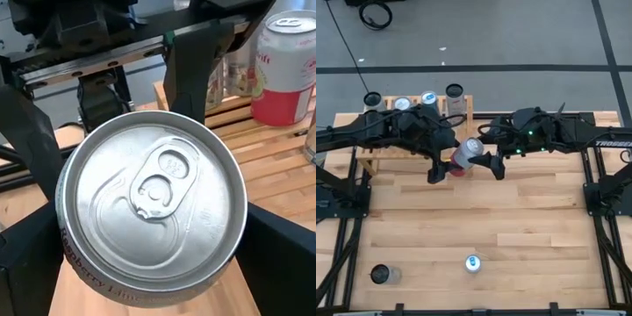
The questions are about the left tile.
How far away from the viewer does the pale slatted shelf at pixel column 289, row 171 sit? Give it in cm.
33.4 centimeters.
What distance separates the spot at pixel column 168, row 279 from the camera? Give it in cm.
8.6 centimeters.
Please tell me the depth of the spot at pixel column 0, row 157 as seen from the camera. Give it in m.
0.544 meters.
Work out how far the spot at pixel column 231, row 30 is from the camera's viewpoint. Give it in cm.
14.3 centimeters.
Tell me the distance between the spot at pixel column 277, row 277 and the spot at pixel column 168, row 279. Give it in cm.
3.0 centimeters.
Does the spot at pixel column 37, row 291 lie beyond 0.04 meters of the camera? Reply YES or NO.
YES.
